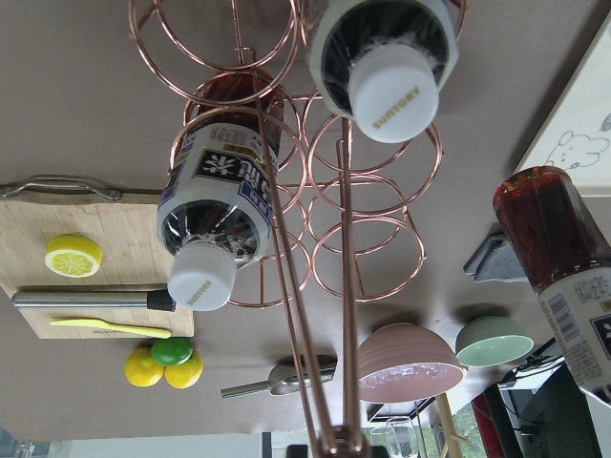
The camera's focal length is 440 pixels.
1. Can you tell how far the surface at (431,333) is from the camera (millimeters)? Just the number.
772
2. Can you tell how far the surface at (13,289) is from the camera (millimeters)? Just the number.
597
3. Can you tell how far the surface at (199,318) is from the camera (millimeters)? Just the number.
714
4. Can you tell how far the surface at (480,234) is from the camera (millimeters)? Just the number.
596
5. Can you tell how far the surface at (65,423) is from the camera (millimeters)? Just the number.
1075
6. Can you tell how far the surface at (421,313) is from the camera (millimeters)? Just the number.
764
